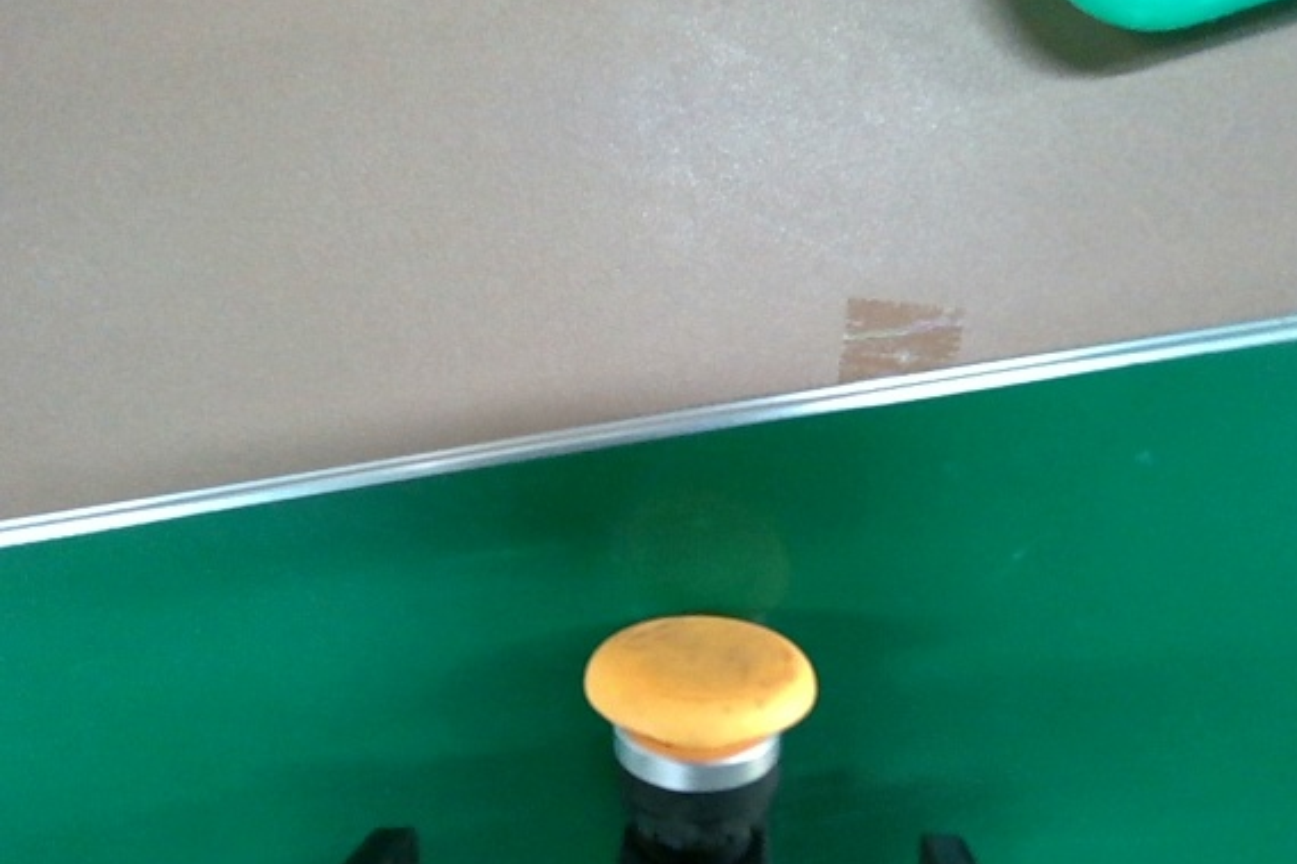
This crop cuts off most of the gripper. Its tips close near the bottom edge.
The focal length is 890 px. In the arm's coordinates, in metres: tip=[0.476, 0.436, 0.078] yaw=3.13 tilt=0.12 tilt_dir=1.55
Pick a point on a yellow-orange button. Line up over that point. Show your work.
Yellow-orange button: at (691, 810)
Where the gripper would land: (677, 860)
Error right in the picture ≈ 0.004 m
Error up in the picture ≈ 0.017 m
Picture right, in the arm's axes = (cos(yaw), sin(yaw)) = (cos(3.13), sin(3.13)) = (-1.000, 0.012)
Picture up, in the arm's axes = (-sin(yaw), cos(yaw)) = (-0.012, -1.000)
Move = error right * picture right + error up * picture up = 0.004 * (-1.000, 0.012) + 0.017 * (-0.012, -1.000) = (-0.004, -0.017) m
Target = tip + move = (0.476, 0.436) + (-0.004, -0.017) = (0.472, 0.419) m
Length of the move = sqrt((-0.004)^2 + (-0.017)^2) = 0.017 m
Lined up before the move (within 0.02 m)? 0.017 < 0.02, so yes
